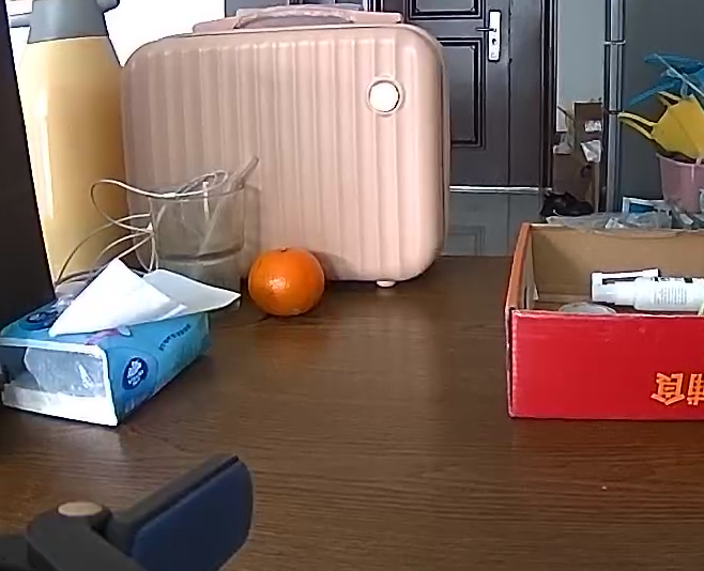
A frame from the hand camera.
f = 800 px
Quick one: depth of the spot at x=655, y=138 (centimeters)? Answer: Roughly 277.6 cm.
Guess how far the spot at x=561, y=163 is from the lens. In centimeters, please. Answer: Its depth is about 453.7 cm.
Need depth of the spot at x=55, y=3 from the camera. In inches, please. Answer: That's 29.4 in.
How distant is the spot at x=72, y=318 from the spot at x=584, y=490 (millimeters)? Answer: It comes to 326 mm.
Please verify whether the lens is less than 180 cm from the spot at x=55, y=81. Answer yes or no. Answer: yes
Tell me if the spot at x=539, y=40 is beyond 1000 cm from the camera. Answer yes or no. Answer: no
